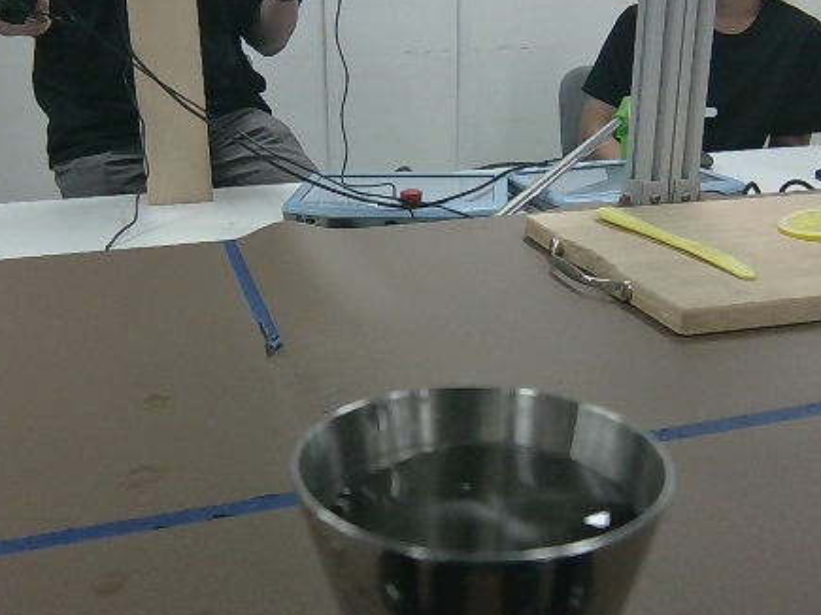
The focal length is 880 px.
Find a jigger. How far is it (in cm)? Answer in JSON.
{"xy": [482, 519], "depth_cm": 13.5}
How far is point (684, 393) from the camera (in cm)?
44.8
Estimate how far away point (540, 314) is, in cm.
55.9
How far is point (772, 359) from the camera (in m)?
0.487
